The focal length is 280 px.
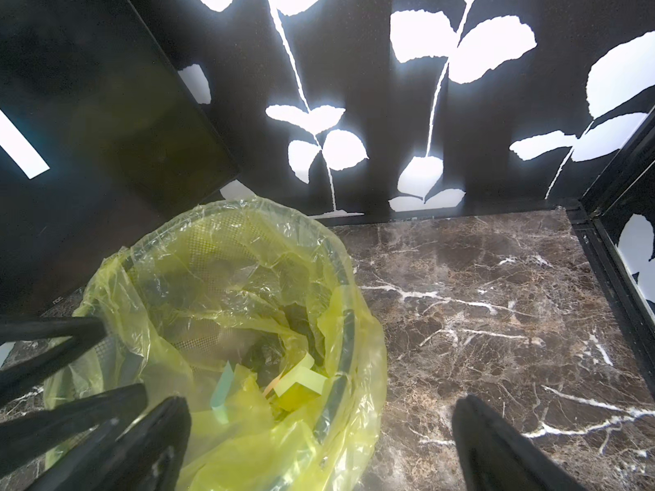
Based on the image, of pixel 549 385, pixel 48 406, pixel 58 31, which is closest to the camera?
pixel 48 406

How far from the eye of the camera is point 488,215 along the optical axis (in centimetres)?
52.2

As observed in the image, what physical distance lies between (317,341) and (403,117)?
1.088 ft

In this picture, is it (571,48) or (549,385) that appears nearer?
(571,48)

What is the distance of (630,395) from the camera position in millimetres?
350

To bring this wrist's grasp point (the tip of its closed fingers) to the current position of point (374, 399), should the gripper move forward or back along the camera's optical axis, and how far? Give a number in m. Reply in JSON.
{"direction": "forward", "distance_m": 0.093}

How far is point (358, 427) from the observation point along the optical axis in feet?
0.57

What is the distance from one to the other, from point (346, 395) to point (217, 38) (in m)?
0.41

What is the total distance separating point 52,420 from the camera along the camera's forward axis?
0.343ft

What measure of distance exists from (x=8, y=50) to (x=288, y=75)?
274 millimetres

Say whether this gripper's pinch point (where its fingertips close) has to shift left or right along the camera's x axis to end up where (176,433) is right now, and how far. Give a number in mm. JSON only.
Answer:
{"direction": "left", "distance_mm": 46}

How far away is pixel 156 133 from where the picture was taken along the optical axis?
1.014 ft

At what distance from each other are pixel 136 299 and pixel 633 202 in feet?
2.33

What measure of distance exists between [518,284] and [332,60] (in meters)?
0.42

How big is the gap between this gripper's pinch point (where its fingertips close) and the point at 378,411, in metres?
0.12

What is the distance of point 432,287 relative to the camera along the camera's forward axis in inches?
18.42

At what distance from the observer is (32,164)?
264mm

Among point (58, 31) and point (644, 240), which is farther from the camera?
point (644, 240)

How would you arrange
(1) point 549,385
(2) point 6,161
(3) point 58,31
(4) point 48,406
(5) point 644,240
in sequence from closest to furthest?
(4) point 48,406, (3) point 58,31, (2) point 6,161, (1) point 549,385, (5) point 644,240

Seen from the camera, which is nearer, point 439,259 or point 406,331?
point 406,331

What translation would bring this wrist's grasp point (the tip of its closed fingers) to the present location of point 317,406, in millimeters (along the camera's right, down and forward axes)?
(-4, 41, 76)

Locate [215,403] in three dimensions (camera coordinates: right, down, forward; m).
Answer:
(-0.104, 0.136, 0.247)

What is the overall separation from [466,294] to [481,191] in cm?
19.9

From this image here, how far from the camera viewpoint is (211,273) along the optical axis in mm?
316

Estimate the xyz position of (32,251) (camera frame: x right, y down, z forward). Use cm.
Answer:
(-34.6, 0.6, 30.9)

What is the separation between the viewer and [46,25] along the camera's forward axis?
0.732 feet

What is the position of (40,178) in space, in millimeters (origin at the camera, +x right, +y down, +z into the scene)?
(-297, -65, 274)
